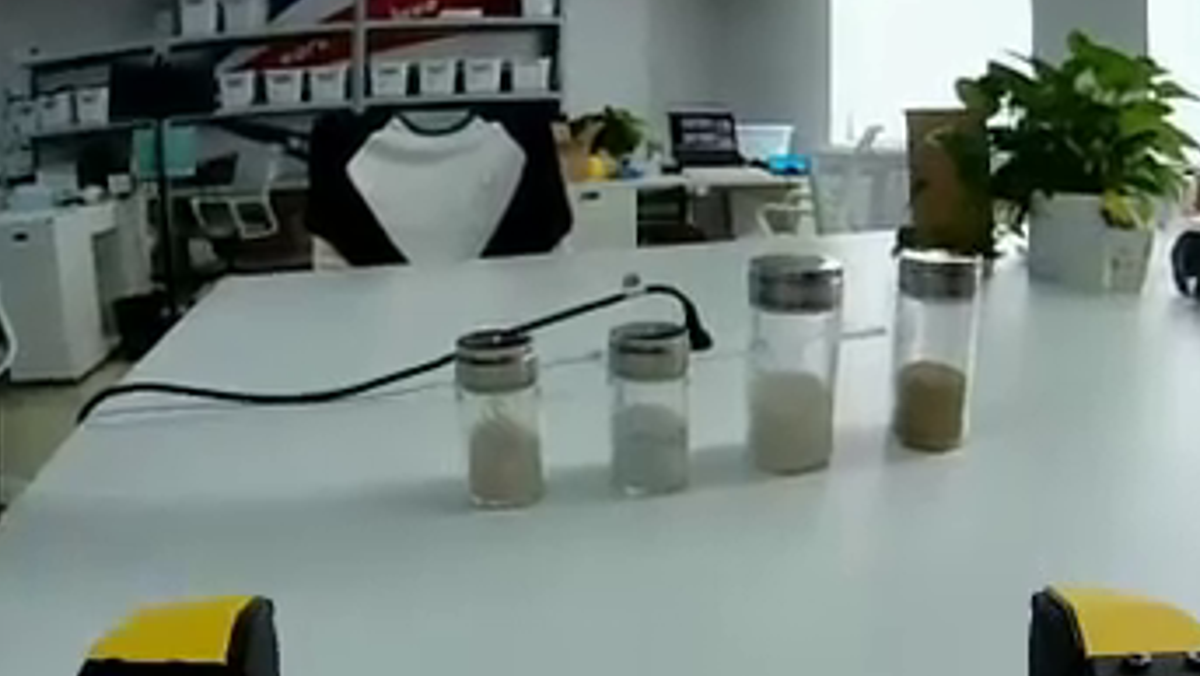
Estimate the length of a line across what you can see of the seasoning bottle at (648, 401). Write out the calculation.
Actual span: about 9.4 cm
Opposite edges: (648, 323), (648, 492)
Span in pixels = 492 - 323 = 169 px
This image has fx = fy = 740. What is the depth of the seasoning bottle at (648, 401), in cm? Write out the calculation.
Depth = focal length * actual span / span in pixels = 740 * 9.4 / 169 = 41.2 cm
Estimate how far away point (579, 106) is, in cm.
504.0
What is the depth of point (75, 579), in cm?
25.5
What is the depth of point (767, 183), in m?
3.307
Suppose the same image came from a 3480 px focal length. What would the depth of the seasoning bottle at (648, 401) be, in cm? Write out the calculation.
Depth = focal length * actual span / span in pixels = 3480 * 9.4 / 169 = 193.6 cm
